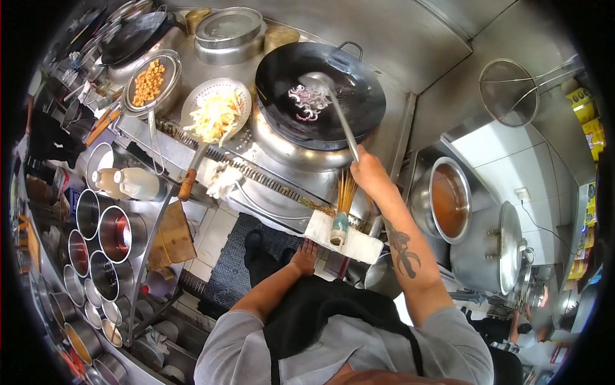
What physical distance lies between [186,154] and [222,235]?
2.668 feet

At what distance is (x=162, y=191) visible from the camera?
0.51 m

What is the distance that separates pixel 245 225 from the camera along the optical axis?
4.210 feet

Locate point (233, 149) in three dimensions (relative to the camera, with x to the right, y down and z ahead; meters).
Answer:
(-0.284, -0.174, 0.678)

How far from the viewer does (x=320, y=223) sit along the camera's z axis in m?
0.62

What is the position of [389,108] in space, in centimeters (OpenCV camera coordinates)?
(41.8, -45.9, 89.4)

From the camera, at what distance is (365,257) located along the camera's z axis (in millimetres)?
649

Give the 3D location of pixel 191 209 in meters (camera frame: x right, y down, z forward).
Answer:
(-0.697, 0.079, 1.006)

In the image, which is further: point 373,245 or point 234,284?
point 234,284

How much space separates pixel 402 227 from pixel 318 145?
15.03 inches

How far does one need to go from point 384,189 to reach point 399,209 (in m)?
0.05

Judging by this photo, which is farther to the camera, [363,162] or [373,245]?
[373,245]

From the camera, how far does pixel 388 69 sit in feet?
2.71

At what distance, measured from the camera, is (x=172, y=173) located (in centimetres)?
120.4

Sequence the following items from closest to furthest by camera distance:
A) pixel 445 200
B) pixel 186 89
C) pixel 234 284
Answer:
pixel 186 89, pixel 445 200, pixel 234 284

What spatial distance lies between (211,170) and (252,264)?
63.1 centimetres

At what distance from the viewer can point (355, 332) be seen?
0.770 feet

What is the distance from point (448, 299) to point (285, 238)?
123.6 cm

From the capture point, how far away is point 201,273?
1159 mm

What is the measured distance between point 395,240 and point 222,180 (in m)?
0.48

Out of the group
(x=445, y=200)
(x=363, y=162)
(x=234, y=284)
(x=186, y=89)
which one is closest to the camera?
(x=363, y=162)

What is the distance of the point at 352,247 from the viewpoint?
64.2 cm
